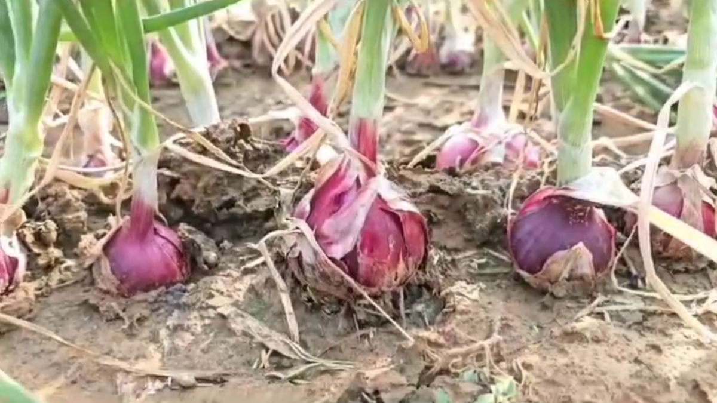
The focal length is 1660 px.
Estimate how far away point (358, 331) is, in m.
0.860
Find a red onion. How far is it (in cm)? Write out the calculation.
Pixel: (358, 231)
Edge pixels: (312, 190), (410, 277)
Apparent size = sqrt((410 - 312)^2 + (277 - 190)^2) = 131 px
True size: about 6.7 cm
Distance from the camera = focal length * true size / apparent size = 1660 * 6.7 / 131 = 84.9 cm
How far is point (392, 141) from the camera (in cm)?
116.5
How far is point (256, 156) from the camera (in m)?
0.989
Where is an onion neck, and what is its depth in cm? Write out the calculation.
Pixel: (490, 86)
Edge pixels: (487, 125), (492, 41)
Apparent size = sqrt((492 - 487)^2 + (125 - 41)^2) = 84 px
True size: about 5.3 cm
Distance from the camera = focal length * true size / apparent size = 1660 * 5.3 / 84 = 104.7 cm
